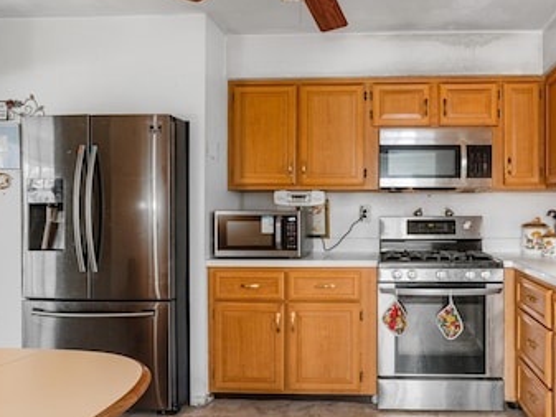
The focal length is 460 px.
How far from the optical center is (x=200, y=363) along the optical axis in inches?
121

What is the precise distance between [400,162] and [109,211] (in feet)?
5.94

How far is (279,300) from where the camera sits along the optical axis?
9.59 feet

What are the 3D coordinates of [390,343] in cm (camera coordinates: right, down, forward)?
(68, 81, 268)

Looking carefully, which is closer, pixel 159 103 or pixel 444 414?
pixel 444 414

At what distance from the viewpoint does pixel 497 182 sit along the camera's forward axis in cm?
292

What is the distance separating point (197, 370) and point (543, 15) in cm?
318

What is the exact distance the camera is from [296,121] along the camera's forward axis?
3.25 meters

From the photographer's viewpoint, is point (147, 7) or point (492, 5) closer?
point (492, 5)

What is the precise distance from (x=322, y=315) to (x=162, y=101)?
5.69 ft

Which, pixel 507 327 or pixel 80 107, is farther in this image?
pixel 80 107

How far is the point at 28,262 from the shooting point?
3.07 m

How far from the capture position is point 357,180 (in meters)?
3.13

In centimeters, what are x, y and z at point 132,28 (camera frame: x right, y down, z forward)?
(-90, -117, 329)

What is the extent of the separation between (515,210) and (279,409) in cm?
212

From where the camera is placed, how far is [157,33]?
3250mm

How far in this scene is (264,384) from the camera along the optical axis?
116 inches

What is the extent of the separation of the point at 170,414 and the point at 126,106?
196 cm

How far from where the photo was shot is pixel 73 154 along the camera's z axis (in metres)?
3.01

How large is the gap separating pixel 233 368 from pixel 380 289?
106cm

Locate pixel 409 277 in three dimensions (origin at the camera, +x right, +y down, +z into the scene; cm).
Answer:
(79, 41, 264)
